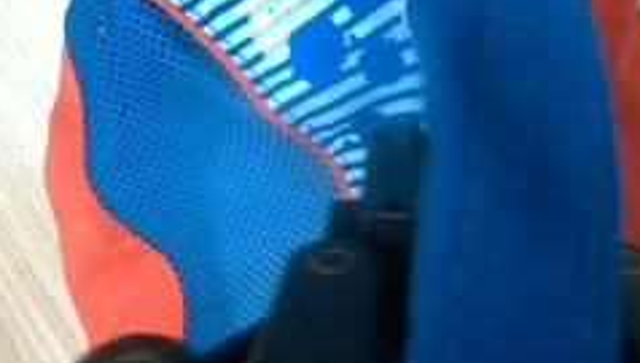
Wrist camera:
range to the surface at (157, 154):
4.2 in.
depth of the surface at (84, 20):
3.9 in.
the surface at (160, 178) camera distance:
4.3 in.
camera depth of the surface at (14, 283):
6.9 in.
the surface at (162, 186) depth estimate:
4.4 in.
